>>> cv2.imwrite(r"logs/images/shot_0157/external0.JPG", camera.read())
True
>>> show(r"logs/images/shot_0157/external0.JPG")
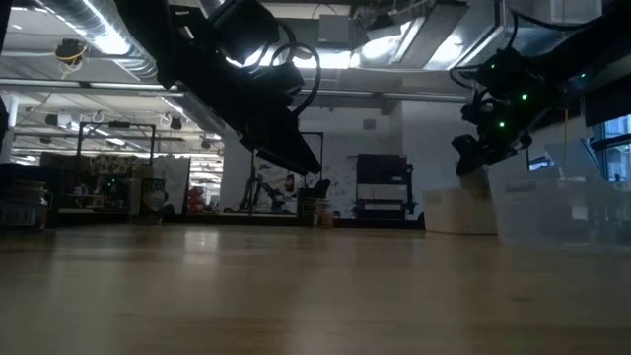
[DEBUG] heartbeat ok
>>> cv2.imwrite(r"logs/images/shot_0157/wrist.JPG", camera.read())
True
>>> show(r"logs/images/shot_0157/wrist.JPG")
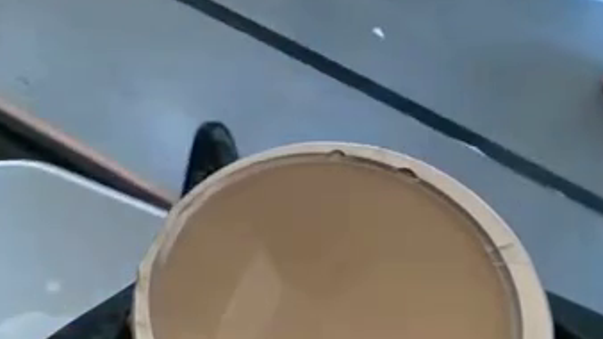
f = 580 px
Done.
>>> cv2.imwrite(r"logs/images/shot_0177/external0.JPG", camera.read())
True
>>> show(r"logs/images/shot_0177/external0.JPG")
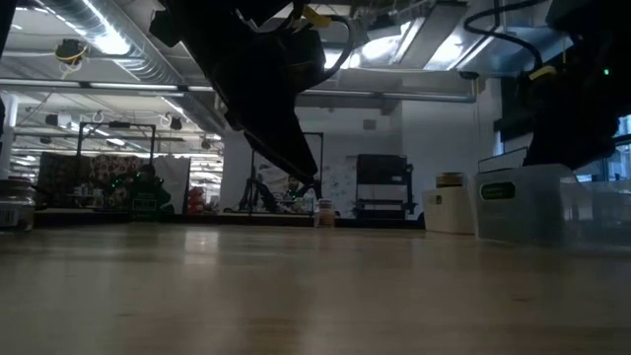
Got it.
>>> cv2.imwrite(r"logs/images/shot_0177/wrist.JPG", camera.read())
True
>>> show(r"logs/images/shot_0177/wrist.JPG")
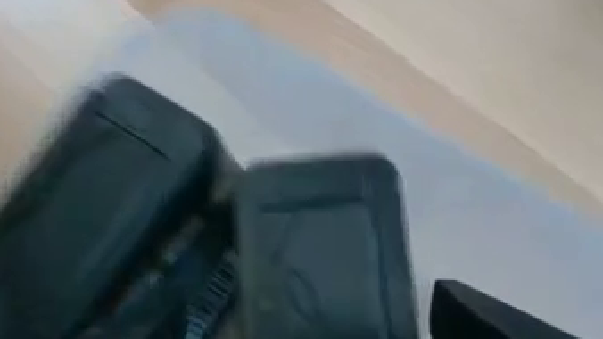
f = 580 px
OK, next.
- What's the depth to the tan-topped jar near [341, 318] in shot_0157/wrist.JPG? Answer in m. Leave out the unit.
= 0.08
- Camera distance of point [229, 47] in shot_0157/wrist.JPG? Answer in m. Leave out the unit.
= 1.67
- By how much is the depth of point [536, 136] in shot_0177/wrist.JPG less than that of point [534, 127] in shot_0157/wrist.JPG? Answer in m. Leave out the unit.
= 1.59
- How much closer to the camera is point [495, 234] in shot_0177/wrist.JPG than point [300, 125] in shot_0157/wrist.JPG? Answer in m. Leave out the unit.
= 1.36
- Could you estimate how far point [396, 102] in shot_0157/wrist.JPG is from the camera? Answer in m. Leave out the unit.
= 1.70
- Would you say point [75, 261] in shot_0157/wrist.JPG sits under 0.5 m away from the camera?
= Yes
